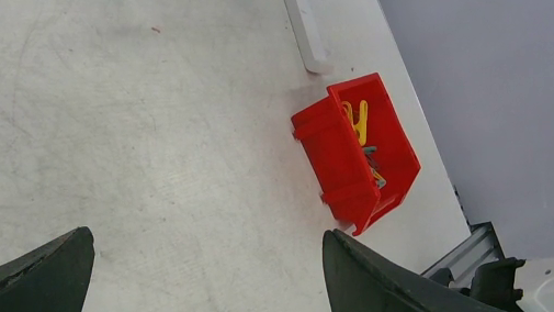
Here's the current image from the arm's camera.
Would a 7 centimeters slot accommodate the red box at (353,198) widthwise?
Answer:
no
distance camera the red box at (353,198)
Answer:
51.9 centimeters
